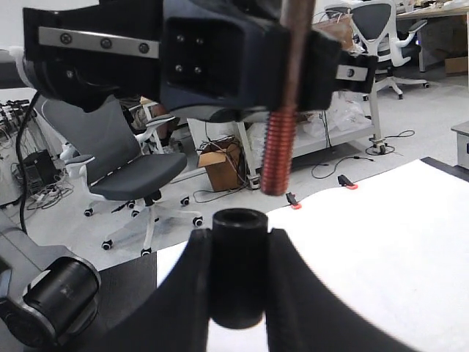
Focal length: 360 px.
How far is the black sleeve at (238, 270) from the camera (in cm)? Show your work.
Actual size ≈ 3.6 cm
Opposite edges: (238, 207), (238, 329)
Apparent size = 329 - 207 = 122 px
Distance = focal length · actual size / apparent size = 360 · 3.6 / 122 = 10.6 cm
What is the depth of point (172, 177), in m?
2.06
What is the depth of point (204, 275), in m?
0.10
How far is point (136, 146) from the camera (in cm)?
235.0
